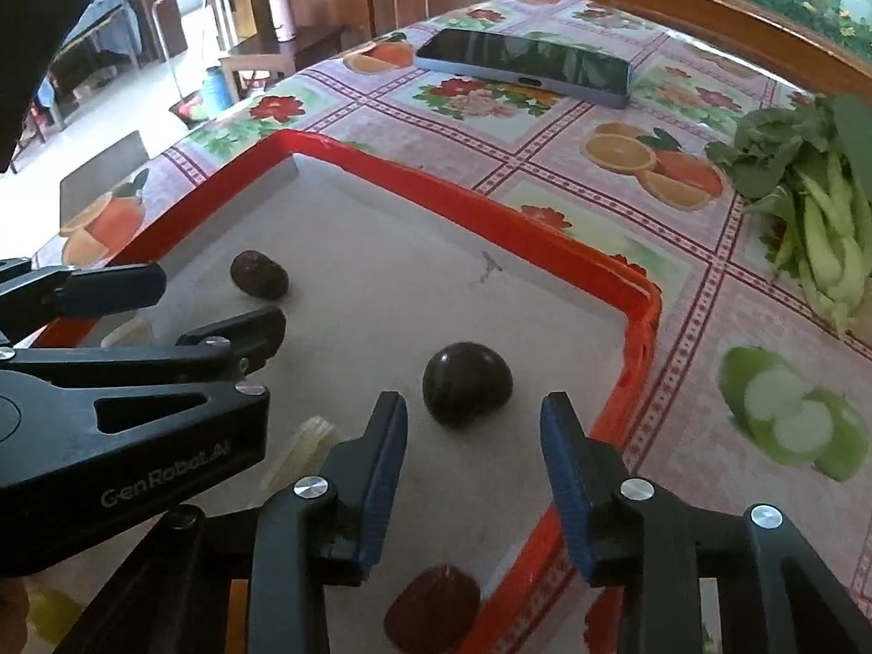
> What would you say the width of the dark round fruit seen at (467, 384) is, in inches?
Around 1 in
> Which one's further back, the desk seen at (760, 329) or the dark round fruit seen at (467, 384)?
The desk
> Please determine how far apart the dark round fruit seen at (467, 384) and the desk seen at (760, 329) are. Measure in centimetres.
Around 14 cm
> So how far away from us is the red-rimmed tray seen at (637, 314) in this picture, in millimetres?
Around 147 mm
